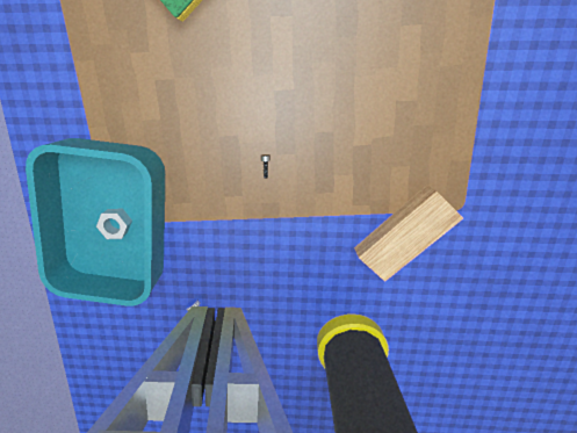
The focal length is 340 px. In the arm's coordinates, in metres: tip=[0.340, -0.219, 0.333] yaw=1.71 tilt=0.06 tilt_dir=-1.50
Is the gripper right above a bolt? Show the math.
Bolt: at (265, 160)
Where the gripper would land: (260, 148)
Offset right in the picture ~ 0.005 m
Offset up in the picture ~ -0.012 m
Picture right, in the arm's axes = (cos(yaw), sin(yaw)) = (cos(1.71), sin(1.71)) = (-0.139, 0.990)
Picture up, in the arm's axes = (-sin(yaw), cos(yaw)) = (-0.990, -0.139)
Move = offset right * picture right + offset up * picture up = 0.005 * (-0.139, 0.990) + (-0.012) * (-0.990, -0.139) = (0.011, 0.007) m
Goal = tip + move = (0.340, -0.219) + (0.011, 0.007) = (0.351, -0.212) m
Distance to move = sqrt(0.011**2 + 0.007**2) = 0.013 m
Lined up (within 0.02 m)? 0.013 < 0.02, so yes
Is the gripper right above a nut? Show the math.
Nut: at (109, 228)
Where the gripper would land: (260, 148)
Offset right in the picture ~ -0.180 m
Offset up in the picture ~ -0.102 m
Picture right, in the arm's axes = (cos(yaw), sin(yaw)) = (cos(1.71), sin(1.71)) = (-0.139, 0.990)
Picture up, in the arm's axes = (-sin(yaw), cos(yaw)) = (-0.990, -0.139)
Move = offset right * picture right + offset up * picture up = -0.180 * (-0.139, 0.990) + (-0.102) * (-0.990, -0.139) = (0.126, -0.164) m
Goal = tip + move = (0.340, -0.219) + (0.126, -0.164) = (0.466, -0.383) m
Distance to move = sqrt(0.126**2 + (-0.164)**2) = 0.207 m
Lined up (within 0.02 m)? 0.207 >= 0.02, so no
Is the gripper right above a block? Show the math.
Block: at (408, 232)
Where the gripper would land: (260, 148)
Offset right in the picture ~ 0.166 m
Offset up in the picture ~ -0.083 m
Picture right, in the arm's axes = (cos(yaw), sin(yaw)) = (cos(1.71), sin(1.71)) = (-0.139, 0.990)
Picture up, in the arm's axes = (-sin(yaw), cos(yaw)) = (-0.990, -0.139)
Move = offset right * picture right + offset up * picture up = 0.166 * (-0.139, 0.990) + (-0.083) * (-0.990, -0.139) = (0.059, 0.176) m
Goal = tip + move = (0.340, -0.219) + (0.059, 0.176) = (0.399, -0.043) m
Distance to move = sqrt(0.059**2 + 0.176**2) = 0.186 m
Lined up (within 0.02 m)? 0.186 >= 0.02, so no
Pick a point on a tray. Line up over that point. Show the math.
Tray: at (78, 210)
Where the gripper would land: (260, 148)
Offset right in the picture ~ -0.220 m
Offset up in the picture ~ -0.084 m
Picture right, in the arm's axes = (cos(yaw), sin(yaw)) = (cos(1.71), sin(1.71)) = (-0.139, 0.990)
Picture up, in the arm's axes = (-sin(yaw), cos(yaw)) = (-0.990, -0.139)
Move = offset right * picture right + offset up * picture up = -0.220 * (-0.139, 0.990) + (-0.084) * (-0.990, -0.139) = (0.114, -0.206) m
Goal = tip + move = (0.340, -0.219) + (0.114, -0.206) = (0.454, -0.425) m
Distance to move = sqrt(0.114**2 + (-0.206)**2) = 0.235 m
Lined up before moving (within 0.02 m)? 0.235 >= 0.02, so no
